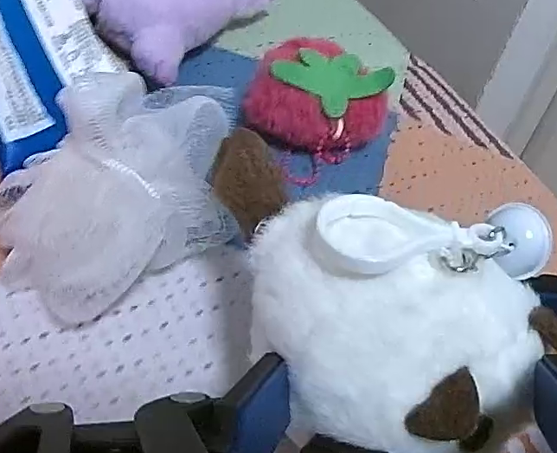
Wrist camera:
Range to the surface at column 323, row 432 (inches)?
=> Around 6in.
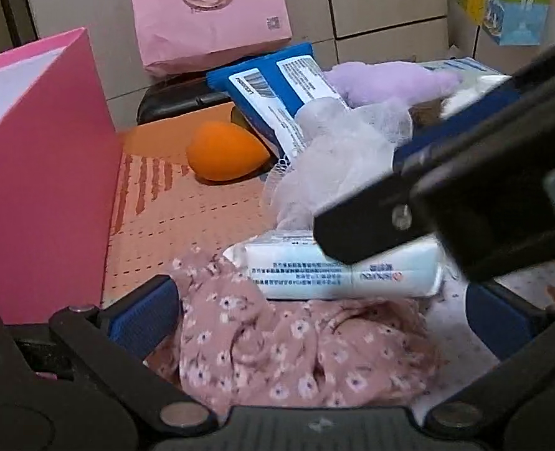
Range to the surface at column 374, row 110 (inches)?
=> Around 9in.
